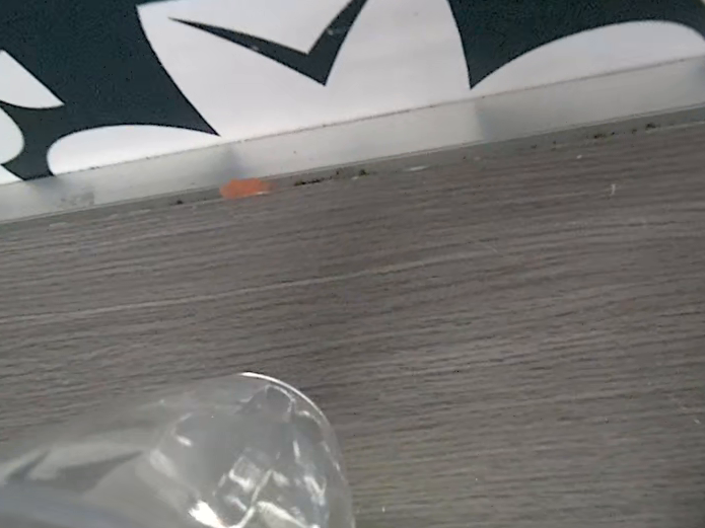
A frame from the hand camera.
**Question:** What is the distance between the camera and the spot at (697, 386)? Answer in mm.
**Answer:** 230

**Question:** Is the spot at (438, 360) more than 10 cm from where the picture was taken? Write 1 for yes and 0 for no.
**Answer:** 1

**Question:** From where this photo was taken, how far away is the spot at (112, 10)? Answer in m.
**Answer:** 0.258

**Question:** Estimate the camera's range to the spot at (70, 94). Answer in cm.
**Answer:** 30.1

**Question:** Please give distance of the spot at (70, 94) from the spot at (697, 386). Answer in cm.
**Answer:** 27.2

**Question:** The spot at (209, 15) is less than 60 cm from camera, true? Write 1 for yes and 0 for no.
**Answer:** 1

